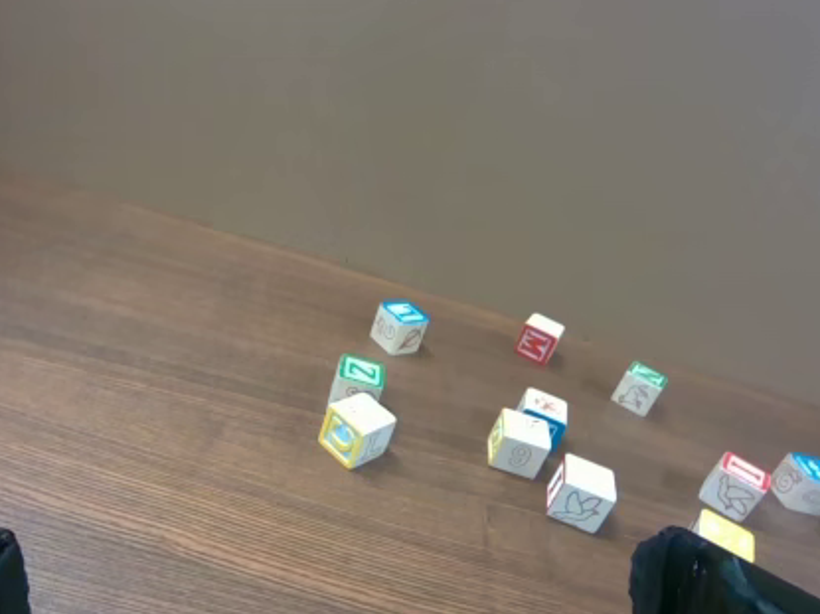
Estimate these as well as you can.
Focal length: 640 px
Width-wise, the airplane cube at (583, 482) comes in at 36 mm.
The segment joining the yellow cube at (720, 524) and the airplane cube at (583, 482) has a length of 85 mm.
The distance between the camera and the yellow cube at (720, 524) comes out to 375 mm.
